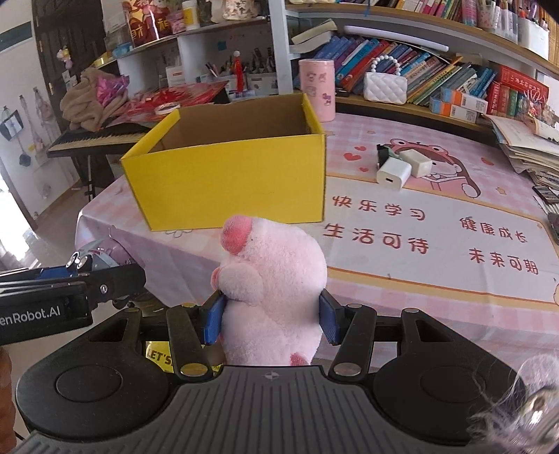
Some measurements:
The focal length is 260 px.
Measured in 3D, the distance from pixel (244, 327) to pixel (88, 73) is 1455 mm.
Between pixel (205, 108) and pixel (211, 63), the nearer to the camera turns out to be pixel (205, 108).
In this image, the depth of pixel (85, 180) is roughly 2158 mm.
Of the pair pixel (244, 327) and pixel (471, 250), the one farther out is pixel (471, 250).
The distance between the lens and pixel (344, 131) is 575 mm.
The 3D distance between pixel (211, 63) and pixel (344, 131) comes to 743 mm.
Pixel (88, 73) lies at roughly 892 mm from the camera.
